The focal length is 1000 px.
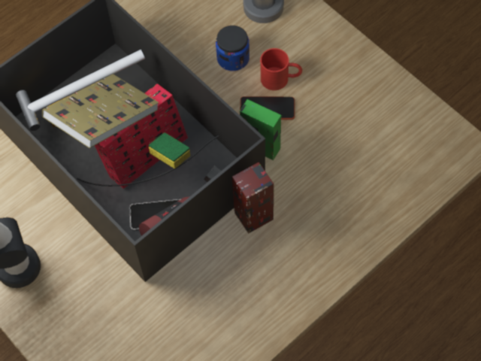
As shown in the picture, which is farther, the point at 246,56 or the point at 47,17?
the point at 47,17

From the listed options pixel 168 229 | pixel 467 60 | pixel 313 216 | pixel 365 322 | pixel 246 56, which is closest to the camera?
pixel 168 229

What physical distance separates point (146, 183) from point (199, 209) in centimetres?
24.4

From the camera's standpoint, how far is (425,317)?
10.539 ft

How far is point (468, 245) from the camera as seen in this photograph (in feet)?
10.911

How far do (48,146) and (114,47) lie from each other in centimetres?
34.7

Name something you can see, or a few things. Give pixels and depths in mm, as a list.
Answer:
- hammer [71,89]: 2494 mm
- jar [232,48]: 2614 mm

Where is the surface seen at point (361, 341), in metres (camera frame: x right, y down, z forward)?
(0.386, 0.511, 3.181)

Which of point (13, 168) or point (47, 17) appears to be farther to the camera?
point (47, 17)

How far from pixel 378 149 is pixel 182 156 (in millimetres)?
532

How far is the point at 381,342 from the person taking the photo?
10.424 feet

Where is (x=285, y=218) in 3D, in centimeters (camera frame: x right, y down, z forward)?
(11.3, 9.5, 249.0)

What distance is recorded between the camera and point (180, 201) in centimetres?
243.6

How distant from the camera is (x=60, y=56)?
260.1cm

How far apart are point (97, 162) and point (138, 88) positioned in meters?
0.245

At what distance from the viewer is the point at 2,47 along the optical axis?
3.744 meters

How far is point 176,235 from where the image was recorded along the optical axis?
7.730 feet

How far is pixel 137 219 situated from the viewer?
2.485 m
